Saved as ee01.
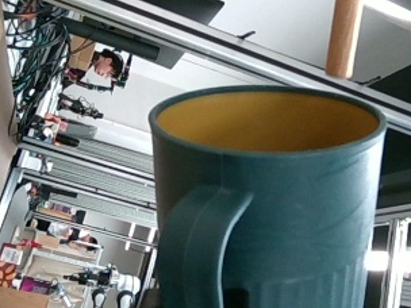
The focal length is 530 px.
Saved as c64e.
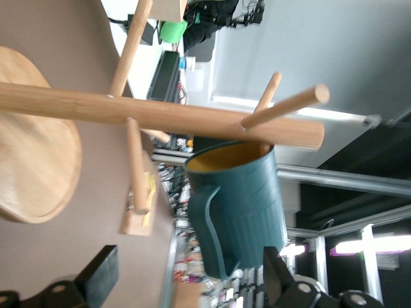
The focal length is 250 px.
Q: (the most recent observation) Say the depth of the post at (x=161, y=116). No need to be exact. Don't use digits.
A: twenty centimetres
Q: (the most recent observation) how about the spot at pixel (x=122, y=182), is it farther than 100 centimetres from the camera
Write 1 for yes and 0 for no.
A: 0
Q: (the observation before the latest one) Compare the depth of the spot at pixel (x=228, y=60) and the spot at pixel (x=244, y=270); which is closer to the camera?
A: the spot at pixel (x=244, y=270)
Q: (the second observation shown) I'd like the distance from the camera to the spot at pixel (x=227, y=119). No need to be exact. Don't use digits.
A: twenty centimetres
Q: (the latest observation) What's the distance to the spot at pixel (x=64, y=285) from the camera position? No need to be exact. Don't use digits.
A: eleven centimetres
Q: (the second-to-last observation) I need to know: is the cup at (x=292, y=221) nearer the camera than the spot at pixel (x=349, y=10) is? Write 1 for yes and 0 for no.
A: 1
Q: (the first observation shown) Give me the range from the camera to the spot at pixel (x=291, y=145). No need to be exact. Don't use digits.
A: twenty-one centimetres
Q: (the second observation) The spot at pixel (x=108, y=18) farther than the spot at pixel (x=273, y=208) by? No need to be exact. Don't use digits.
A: twenty-one centimetres
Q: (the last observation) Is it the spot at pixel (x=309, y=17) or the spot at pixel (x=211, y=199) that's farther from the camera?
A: the spot at pixel (x=309, y=17)
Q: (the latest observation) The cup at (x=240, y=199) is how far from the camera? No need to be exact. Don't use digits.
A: twenty centimetres
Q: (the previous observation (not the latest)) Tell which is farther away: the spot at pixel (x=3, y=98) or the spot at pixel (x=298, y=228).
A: the spot at pixel (x=3, y=98)
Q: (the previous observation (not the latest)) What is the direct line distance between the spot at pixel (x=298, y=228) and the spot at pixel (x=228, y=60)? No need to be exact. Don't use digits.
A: sixty-nine centimetres
